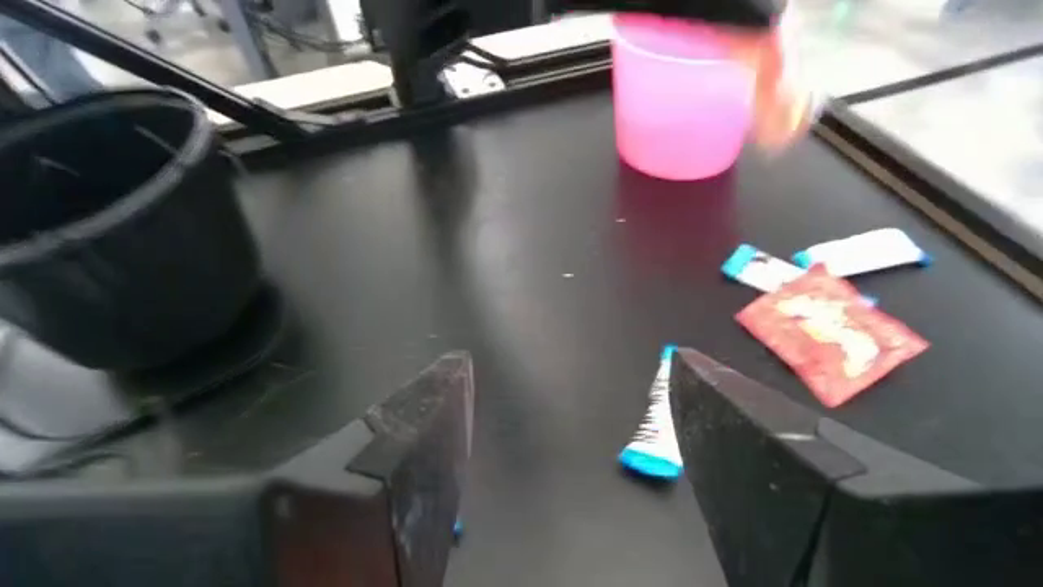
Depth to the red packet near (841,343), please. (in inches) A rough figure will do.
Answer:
13 in
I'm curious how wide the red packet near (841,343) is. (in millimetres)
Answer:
82 mm
